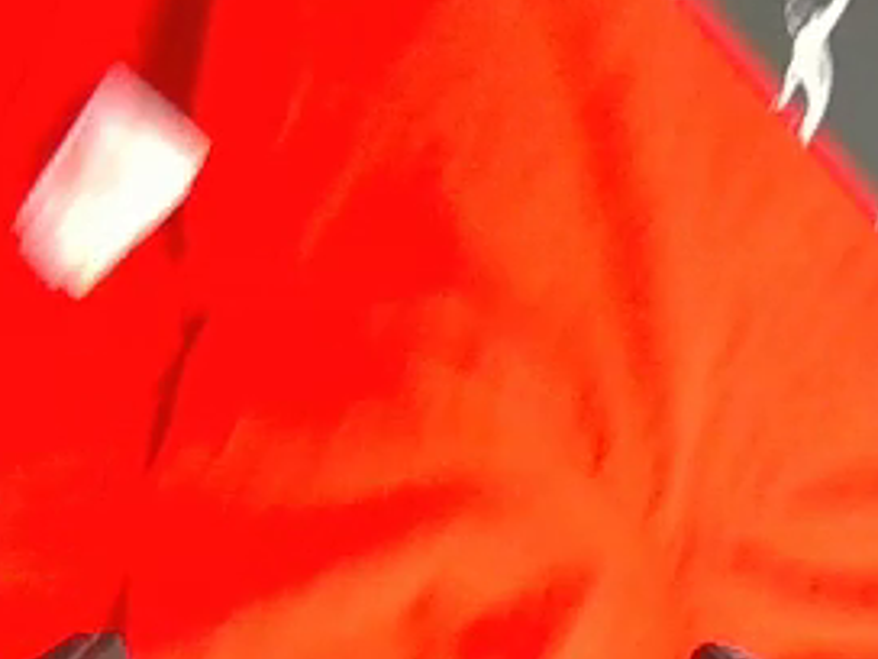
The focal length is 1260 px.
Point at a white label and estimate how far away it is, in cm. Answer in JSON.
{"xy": [117, 179], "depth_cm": 20.2}
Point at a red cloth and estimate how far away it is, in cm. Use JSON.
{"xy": [563, 389], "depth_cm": 29.1}
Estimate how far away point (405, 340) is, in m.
0.261
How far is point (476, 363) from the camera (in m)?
0.274
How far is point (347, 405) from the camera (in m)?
0.258
